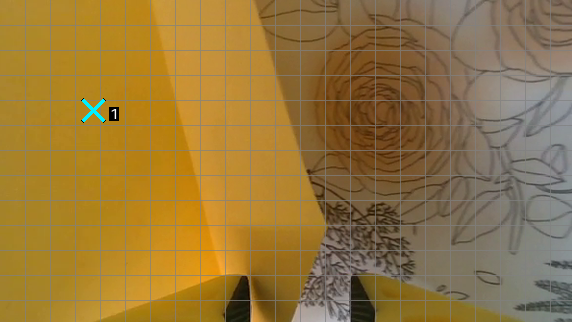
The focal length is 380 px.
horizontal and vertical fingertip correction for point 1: 0.06 metres left, 0.04 metres up.
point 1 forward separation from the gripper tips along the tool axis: 0.03 metres.
